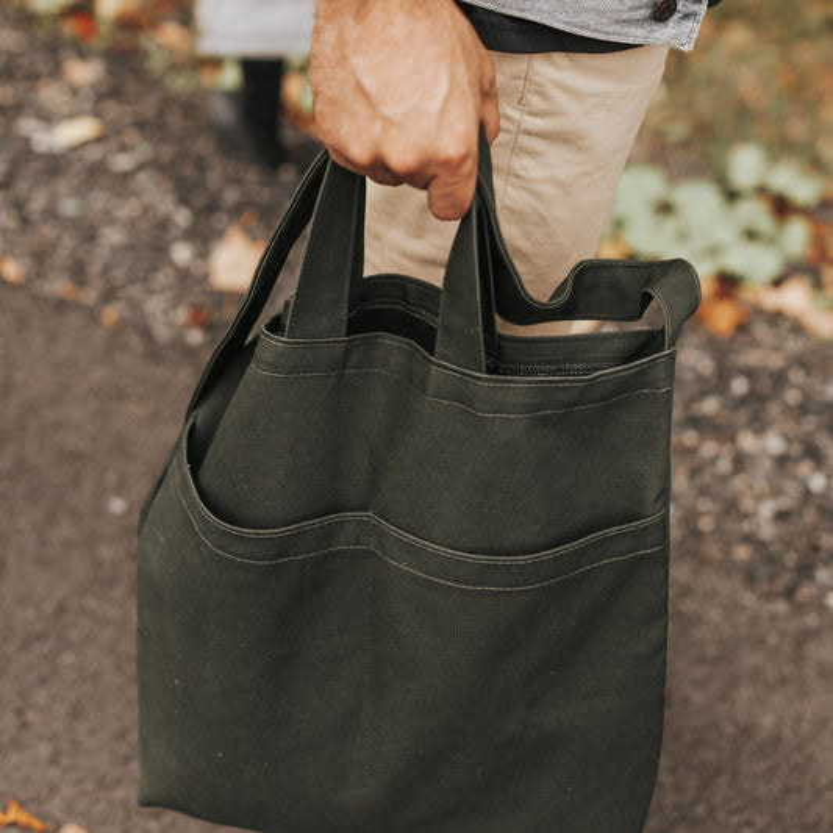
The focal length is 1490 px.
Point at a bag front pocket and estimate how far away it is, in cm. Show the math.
Location: (397, 675)
Edge pixels: (139, 657), (660, 694)
Size in the image = sqrt((660 - 139)^2 + (694 - 657)^2) = 522 px
Physical size ≈ 35.1 cm
Distance from the camera = focal length * physical size / size in the image = 1490 * 35.1 / 522 = 100.2 cm
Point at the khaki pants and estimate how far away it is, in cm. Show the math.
Location: (533, 169)
Edge pixels: (414, 275), (664, 50)
Size in the image = sqrt((664 - 414)^2 + (275 - 50)^2) = 336 px
Physical size ≈ 23.8 cm
Distance from the camera = focal length * physical size / size in the image = 1490 * 23.8 / 336 = 105.5 cm
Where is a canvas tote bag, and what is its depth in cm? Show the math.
Location: (414, 547)
Edge pixels: (330, 829), (485, 158)
Size in the image = sqrt((485 - 330)^2 + (829 - 158)^2) = 689 px
Physical size ≈ 44.4 cm
Distance from the camera = focal length * physical size / size in the image = 1490 * 44.4 / 689 = 96.0 cm
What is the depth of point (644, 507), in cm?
95.7
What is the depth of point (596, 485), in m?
0.95
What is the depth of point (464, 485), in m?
0.92
